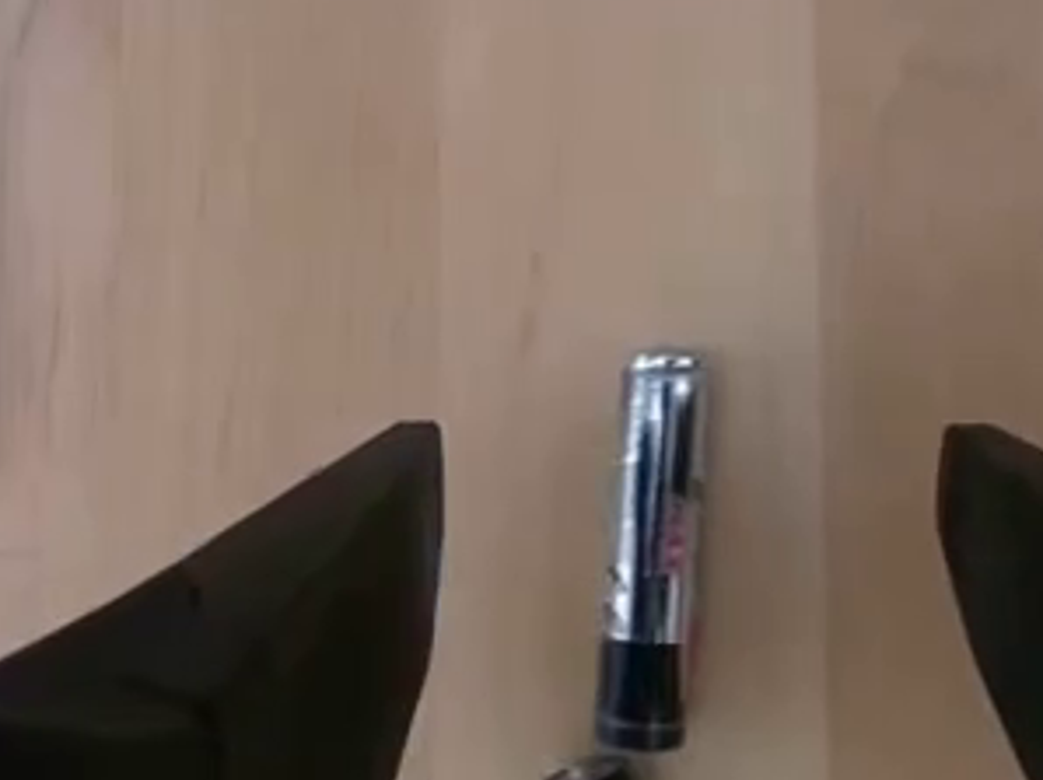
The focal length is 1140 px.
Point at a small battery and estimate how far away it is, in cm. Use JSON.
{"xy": [666, 383], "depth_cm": 13.0}
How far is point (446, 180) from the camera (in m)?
0.142
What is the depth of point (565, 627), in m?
0.132
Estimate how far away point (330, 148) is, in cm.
14.6
